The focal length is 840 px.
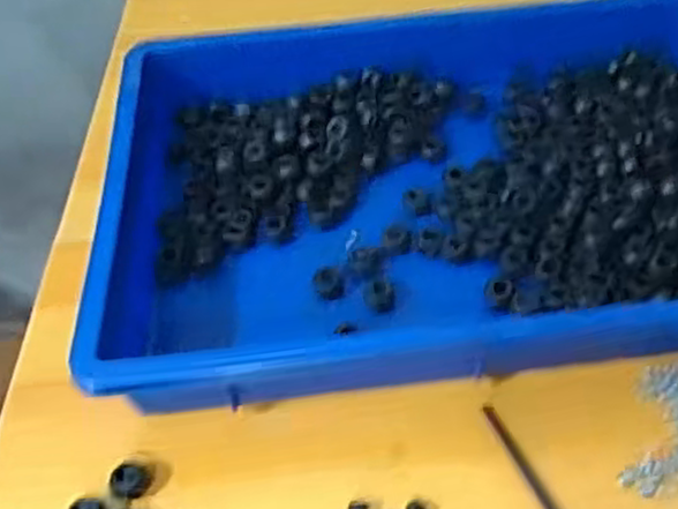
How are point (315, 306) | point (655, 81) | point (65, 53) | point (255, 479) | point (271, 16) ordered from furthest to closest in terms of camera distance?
point (65, 53), point (271, 16), point (655, 81), point (315, 306), point (255, 479)

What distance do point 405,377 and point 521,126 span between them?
179 millimetres

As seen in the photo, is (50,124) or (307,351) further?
(50,124)

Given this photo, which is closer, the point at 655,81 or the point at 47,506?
the point at 47,506

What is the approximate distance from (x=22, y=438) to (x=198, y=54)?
23.9 centimetres

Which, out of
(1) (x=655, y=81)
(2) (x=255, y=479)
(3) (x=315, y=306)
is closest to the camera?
(2) (x=255, y=479)

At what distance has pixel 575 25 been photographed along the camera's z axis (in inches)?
20.56

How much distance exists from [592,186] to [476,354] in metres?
0.124

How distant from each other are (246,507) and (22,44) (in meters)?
0.511

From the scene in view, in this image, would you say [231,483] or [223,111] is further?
[223,111]

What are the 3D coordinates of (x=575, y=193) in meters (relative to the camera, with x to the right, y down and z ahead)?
(0.134, -0.035, 0.465)

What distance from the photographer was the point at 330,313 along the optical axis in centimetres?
44.4

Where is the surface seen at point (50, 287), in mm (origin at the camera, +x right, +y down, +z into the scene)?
(-155, 17, 481)

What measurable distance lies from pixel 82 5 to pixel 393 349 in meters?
0.445

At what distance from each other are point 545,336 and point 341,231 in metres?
0.129

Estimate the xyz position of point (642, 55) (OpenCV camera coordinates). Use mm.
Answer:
(191, -125, 507)

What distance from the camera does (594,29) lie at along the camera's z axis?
0.519 metres

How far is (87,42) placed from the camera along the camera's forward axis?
28.94 inches

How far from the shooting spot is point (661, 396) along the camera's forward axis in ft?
1.302

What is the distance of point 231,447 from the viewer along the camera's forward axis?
0.412 meters

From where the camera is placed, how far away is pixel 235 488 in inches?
15.70

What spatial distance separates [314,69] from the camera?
1.765ft

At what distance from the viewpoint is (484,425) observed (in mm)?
405
